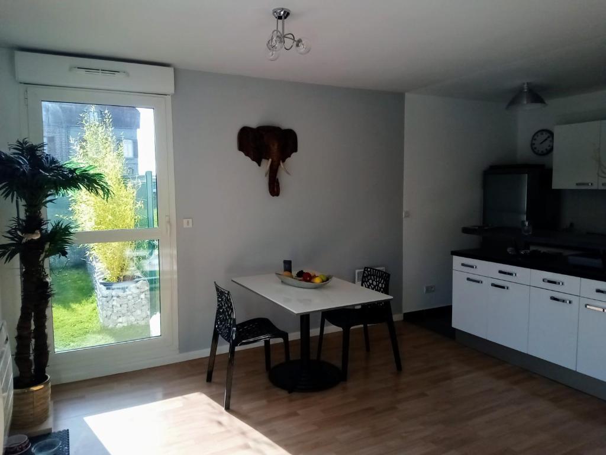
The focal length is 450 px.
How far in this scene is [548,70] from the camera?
3.90m

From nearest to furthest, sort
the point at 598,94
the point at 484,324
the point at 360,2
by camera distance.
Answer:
the point at 360,2 → the point at 484,324 → the point at 598,94

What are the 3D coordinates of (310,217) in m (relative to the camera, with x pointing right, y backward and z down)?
(0.07, -4.42, -0.10)

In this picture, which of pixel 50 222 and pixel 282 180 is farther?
pixel 282 180

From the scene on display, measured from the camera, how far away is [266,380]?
11.5 ft

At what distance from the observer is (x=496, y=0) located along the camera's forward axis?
7.92 ft

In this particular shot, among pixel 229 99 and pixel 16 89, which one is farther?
pixel 229 99

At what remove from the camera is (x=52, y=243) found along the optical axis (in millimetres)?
2826

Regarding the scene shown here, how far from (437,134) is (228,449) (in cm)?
396

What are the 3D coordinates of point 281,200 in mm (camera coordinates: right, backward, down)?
(-201, -4250, -257)

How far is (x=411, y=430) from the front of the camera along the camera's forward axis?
2781mm

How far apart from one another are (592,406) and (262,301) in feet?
8.80

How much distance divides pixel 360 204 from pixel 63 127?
281cm

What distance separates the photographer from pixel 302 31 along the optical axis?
2.86 m

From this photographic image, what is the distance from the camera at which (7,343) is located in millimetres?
2680

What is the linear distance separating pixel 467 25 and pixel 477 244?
10.9 feet

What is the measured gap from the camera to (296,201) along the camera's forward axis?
433cm

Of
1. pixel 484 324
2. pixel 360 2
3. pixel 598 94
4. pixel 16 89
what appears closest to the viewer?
pixel 360 2

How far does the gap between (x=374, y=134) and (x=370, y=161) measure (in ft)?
0.96

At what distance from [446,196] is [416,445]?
323cm

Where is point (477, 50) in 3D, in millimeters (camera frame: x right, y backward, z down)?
(1294, -3305, -1316)

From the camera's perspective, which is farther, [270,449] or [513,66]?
[513,66]

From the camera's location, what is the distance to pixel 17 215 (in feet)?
10.7
